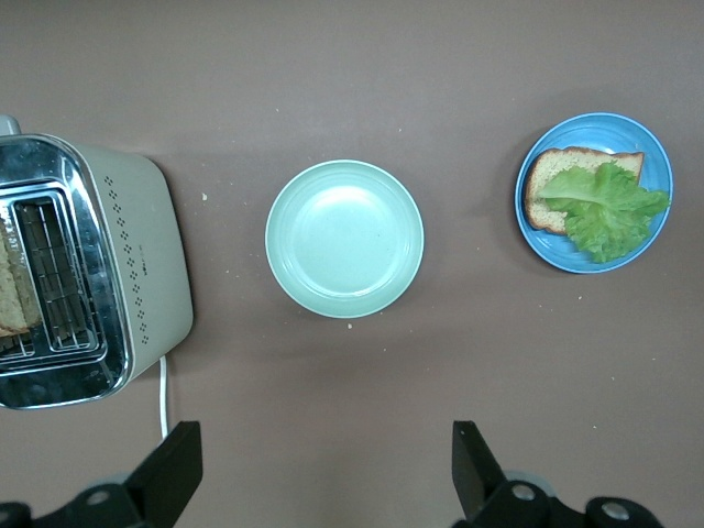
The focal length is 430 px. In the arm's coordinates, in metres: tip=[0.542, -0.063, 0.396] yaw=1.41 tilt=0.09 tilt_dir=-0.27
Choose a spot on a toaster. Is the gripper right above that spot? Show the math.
Toaster: pixel (94, 250)
Spot straight below the gripper: (350, 261)
Offset right in the image ≈ -0.222 m
Offset up in the image ≈ 0.045 m
Image right, in the arm's axes = (cos(yaw), sin(yaw)) = (cos(1.41), sin(1.41)) = (0.160, 0.987)
Image up, in the arm's axes = (-sin(yaw), cos(yaw)) = (-0.987, 0.160)
Move = offset right × image right + offset up × image up = -0.222 × (0.160, 0.987) + 0.045 × (-0.987, 0.160) = (-0.080, -0.212) m
Goal = tip + move = (0.542, -0.063) + (-0.080, -0.212) = (0.462, -0.275) m
Length of the move = √((-0.080)² + (-0.212)²) = 0.227 m
Lined up (within 0.02 m)? 0.227 ≥ 0.02, so no
